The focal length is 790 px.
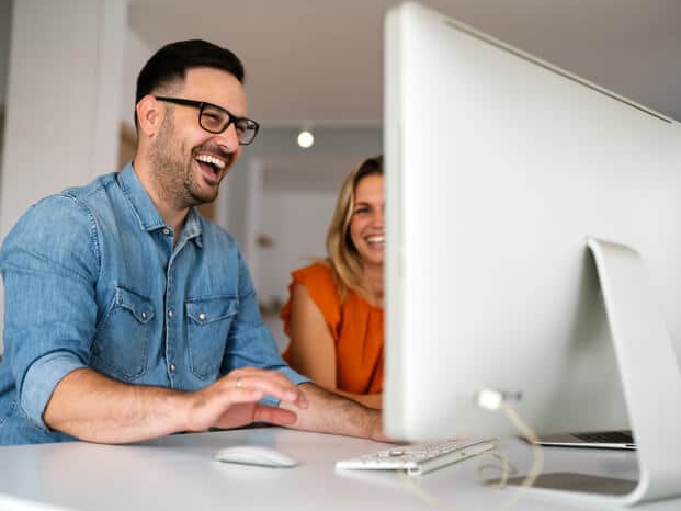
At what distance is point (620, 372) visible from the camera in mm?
857

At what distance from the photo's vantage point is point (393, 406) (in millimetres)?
713

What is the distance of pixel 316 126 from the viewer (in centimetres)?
684

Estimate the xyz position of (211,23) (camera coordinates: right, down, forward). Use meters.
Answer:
(-0.74, -1.33, 4.54)

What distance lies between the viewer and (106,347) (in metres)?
1.46

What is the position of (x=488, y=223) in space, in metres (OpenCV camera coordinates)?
(0.14, -0.03, 0.77)

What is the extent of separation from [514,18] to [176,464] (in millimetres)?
3812

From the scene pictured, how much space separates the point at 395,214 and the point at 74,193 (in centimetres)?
97

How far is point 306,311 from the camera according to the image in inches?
98.7

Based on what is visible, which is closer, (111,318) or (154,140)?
(111,318)

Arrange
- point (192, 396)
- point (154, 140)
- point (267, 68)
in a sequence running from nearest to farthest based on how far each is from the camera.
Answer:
point (192, 396) < point (154, 140) < point (267, 68)

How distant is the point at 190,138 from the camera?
1.76m

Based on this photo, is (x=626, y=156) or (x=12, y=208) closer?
(x=626, y=156)

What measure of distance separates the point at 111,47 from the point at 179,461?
3.53 m

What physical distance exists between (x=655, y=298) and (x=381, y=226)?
1.62 meters

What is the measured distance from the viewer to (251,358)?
1.83 metres

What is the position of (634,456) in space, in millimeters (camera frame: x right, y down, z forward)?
(487, 334, 1331)

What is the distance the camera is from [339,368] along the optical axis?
2.56 meters

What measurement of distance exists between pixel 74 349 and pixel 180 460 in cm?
31

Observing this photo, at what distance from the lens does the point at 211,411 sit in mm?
1084

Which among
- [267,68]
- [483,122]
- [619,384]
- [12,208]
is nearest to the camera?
[483,122]

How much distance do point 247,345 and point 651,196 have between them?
1.06 metres

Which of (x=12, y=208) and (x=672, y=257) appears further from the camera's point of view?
(x=12, y=208)
